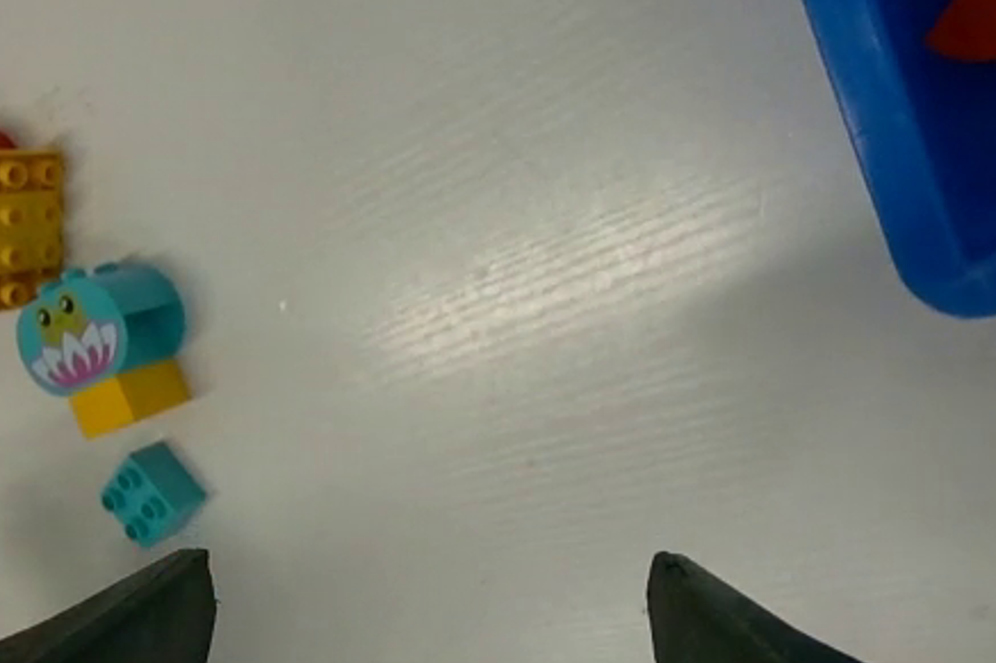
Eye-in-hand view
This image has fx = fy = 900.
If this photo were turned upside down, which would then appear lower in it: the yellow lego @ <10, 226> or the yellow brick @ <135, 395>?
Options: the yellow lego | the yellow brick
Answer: the yellow lego
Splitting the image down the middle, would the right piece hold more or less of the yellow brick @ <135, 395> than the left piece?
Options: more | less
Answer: less
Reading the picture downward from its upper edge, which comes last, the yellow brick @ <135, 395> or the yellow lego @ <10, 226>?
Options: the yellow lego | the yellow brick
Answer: the yellow brick
